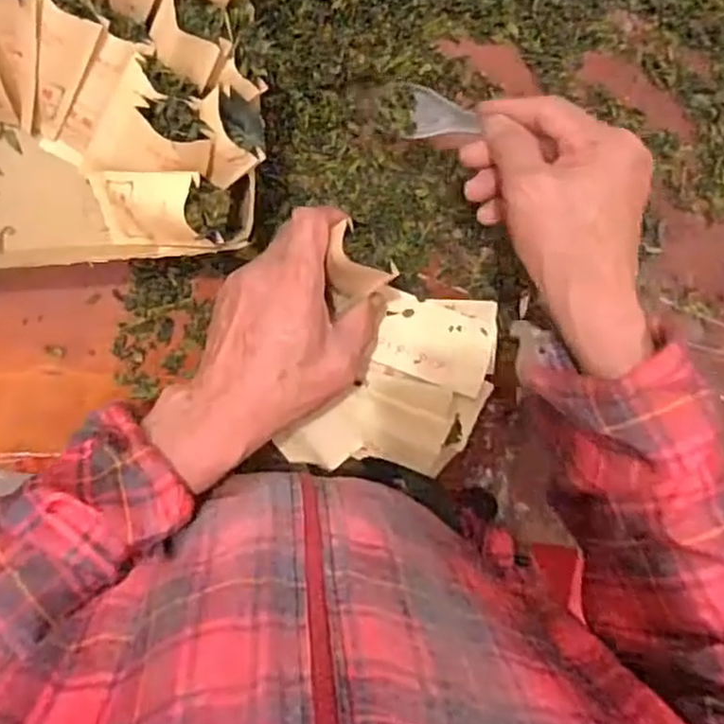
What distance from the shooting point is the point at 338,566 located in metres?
0.34

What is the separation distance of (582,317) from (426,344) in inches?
5.63

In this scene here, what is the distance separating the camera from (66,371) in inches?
18.03

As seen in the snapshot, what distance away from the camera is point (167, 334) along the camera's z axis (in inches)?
18.16

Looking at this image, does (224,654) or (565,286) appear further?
(565,286)

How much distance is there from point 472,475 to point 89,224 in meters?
0.33

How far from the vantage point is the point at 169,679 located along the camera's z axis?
0.918 ft

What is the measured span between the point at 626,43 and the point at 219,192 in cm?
33.7

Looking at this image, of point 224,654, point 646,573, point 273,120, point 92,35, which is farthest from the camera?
point 273,120

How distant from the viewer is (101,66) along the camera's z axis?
35.0cm

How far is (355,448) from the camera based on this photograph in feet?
1.60

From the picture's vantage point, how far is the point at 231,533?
1.136 ft

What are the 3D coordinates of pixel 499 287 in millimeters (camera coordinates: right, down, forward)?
(96, -59, 500)

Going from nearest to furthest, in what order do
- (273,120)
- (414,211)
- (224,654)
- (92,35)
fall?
(224,654) < (92,35) < (273,120) < (414,211)

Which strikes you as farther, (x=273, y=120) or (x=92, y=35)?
(x=273, y=120)

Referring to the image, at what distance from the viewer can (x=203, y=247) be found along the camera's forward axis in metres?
0.39

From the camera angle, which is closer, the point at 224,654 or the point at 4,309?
the point at 224,654

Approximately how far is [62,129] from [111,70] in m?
0.07

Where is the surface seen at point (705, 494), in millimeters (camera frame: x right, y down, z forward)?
(159, 55, 365)

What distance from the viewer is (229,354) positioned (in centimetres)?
37.9

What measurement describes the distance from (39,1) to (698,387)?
0.39m

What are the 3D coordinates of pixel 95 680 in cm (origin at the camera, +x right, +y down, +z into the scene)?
(-11.3, 12.7, 30.4)

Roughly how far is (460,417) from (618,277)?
0.567 feet
